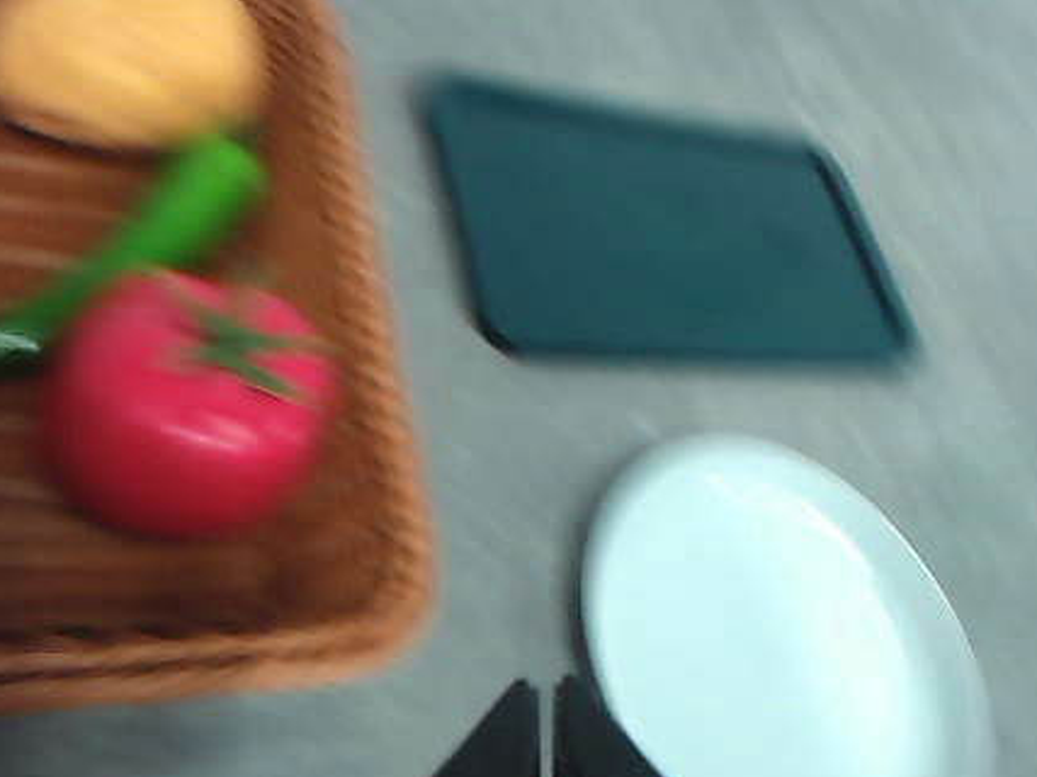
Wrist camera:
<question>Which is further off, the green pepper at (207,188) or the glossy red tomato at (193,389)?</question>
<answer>green pepper</answer>
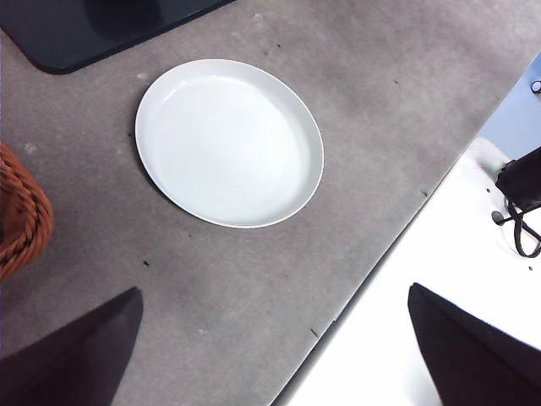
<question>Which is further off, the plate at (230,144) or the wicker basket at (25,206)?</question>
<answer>plate</answer>
